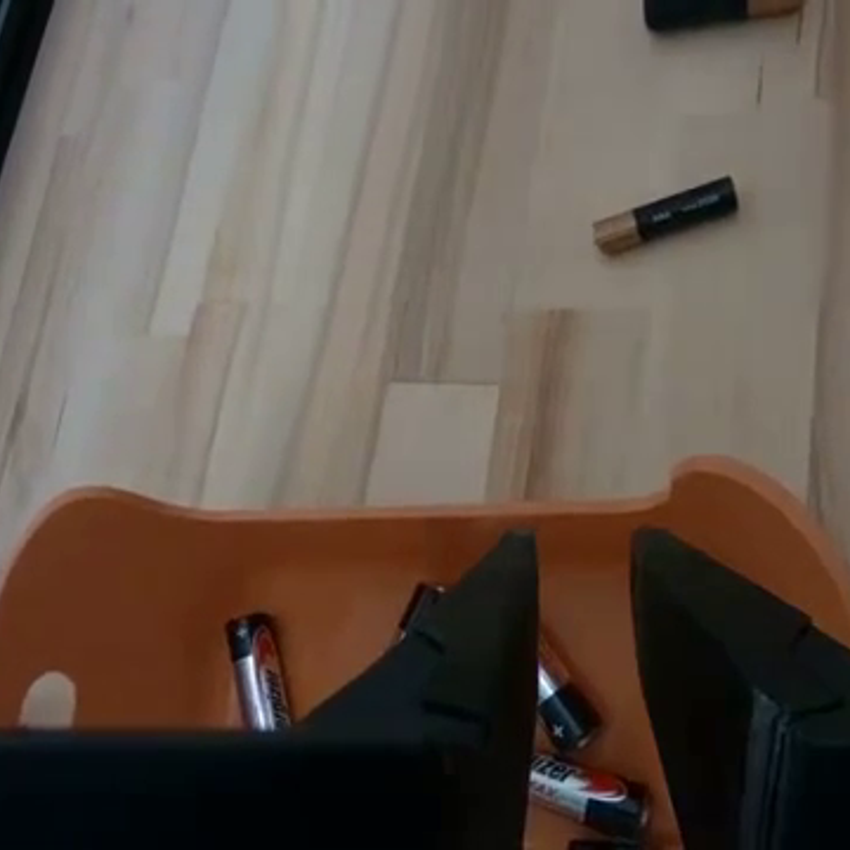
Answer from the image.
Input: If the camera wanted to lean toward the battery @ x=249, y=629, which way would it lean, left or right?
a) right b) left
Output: b
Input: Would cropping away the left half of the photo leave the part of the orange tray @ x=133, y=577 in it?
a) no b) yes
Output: a
